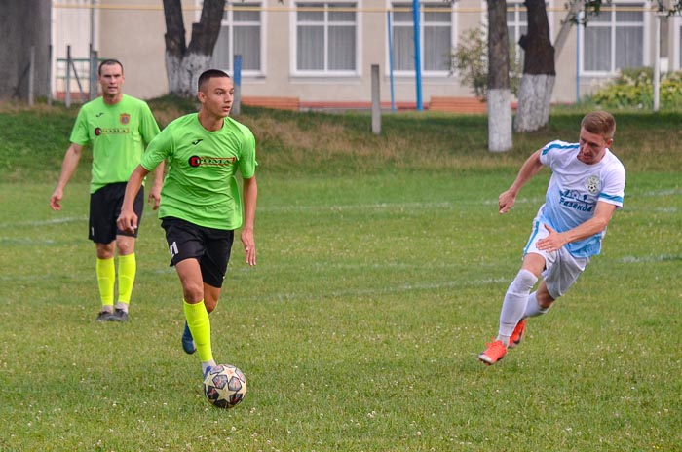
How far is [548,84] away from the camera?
56156 millimetres

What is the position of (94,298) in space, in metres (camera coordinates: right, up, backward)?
(-2.42, -0.71, -25.09)

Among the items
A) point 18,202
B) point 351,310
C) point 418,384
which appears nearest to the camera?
point 418,384

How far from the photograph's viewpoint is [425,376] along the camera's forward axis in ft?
55.6

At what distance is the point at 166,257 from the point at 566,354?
1319 centimetres

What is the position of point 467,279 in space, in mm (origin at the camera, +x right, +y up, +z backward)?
(1337, -563, -27016)

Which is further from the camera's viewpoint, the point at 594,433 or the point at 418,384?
the point at 418,384

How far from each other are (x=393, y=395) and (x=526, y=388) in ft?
3.13

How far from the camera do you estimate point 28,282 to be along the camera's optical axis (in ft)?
89.7

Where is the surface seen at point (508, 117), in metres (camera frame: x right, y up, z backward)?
(3.44, 2.24, -52.50)

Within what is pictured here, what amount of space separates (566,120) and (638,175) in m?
16.4

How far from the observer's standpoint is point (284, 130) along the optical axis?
53.9m

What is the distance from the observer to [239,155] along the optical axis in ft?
54.7

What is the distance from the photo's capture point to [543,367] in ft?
57.5

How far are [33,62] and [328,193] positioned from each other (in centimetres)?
1761

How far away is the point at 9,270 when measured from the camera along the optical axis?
95.6 ft

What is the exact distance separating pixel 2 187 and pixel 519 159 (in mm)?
11244

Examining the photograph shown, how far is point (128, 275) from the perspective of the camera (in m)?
22.5

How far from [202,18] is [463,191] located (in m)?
13.8

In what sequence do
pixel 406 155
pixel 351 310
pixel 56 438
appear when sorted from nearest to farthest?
pixel 56 438, pixel 351 310, pixel 406 155

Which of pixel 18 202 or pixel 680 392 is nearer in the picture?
pixel 680 392

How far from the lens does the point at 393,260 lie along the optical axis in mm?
30047

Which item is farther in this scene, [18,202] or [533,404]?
[18,202]
